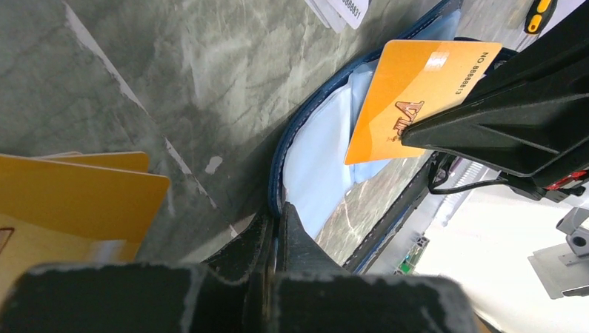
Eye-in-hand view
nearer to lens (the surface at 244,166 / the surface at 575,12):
the surface at 244,166
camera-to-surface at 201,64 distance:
90 millimetres
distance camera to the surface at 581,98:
156 millimetres
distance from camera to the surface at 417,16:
177 millimetres
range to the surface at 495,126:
171 millimetres
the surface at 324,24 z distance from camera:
120 millimetres
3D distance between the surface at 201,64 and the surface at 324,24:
54 millimetres
